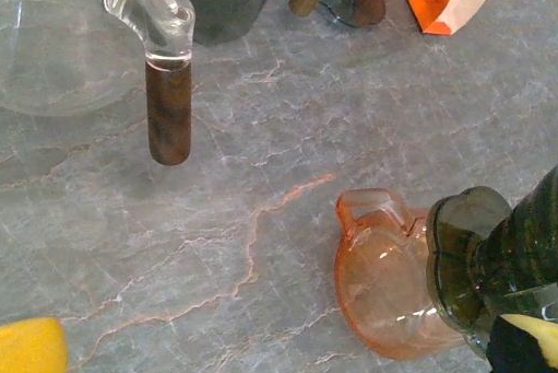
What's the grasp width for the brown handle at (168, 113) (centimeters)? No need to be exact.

approx. 2 centimeters

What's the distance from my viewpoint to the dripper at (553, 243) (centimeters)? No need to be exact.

approx. 17 centimeters

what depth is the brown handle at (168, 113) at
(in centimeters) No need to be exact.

approx. 20 centimeters

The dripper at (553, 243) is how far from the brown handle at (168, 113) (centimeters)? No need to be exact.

approx. 17 centimeters

